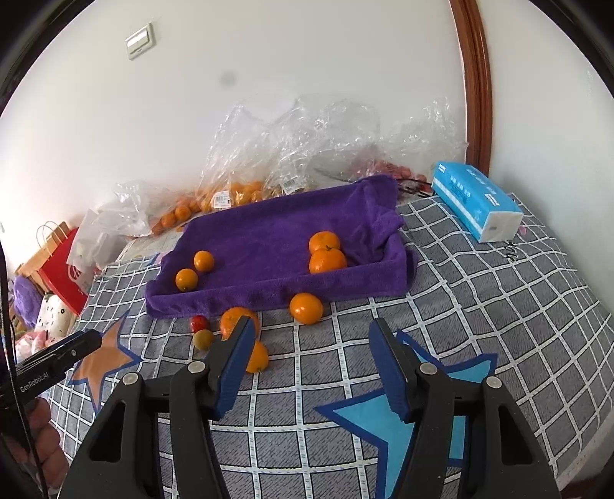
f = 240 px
front-most of the spot at x=382, y=275, the spot at x=351, y=461	The spot at x=351, y=461.
nearer item, the spot at x=419, y=261 vs the spot at x=130, y=284	The spot at x=419, y=261.
3D dist the spot at x=448, y=285 to the spot at x=130, y=284	0.509 metres.
distance from camera to the spot at x=448, y=285	0.221 metres.
depth to the spot at x=443, y=275	0.247 metres.
the spot at x=446, y=241 depth from viewpoint	0.277 metres.
measured distance the spot at x=443, y=275 to the spot at x=382, y=275	0.083 metres.
d(the spot at x=351, y=461, the spot at x=446, y=241)	0.274 metres.
